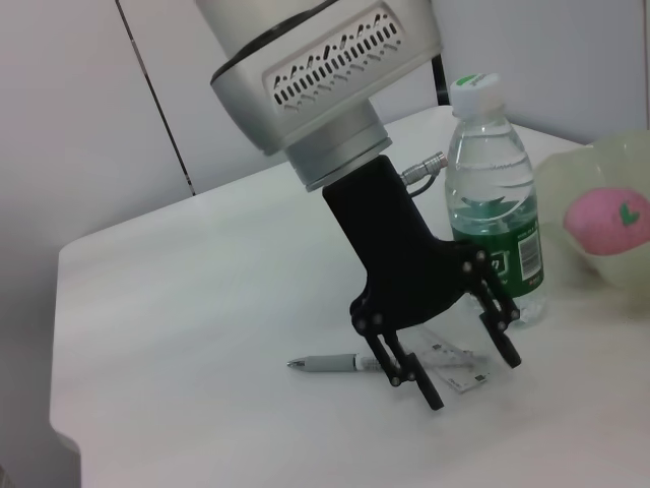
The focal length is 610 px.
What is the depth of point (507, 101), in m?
0.832
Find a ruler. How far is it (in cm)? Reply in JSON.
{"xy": [457, 362], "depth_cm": 42.7}
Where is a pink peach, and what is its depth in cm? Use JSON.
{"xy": [606, 220], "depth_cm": 45.3}
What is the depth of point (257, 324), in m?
0.542
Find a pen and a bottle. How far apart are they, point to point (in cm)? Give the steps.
Pen: pixel (330, 362), depth ≈ 45.5 cm
Bottle: pixel (497, 214), depth ≈ 40.5 cm
Gap across the image ≈ 15.3 cm
Depth gap = 45.5 − 40.5 = 5.0 cm
Straight-line distance = √(gap across the image² + depth gap²) = √(15.3² + 5.0²) = 16.1 cm
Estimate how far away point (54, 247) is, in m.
0.842
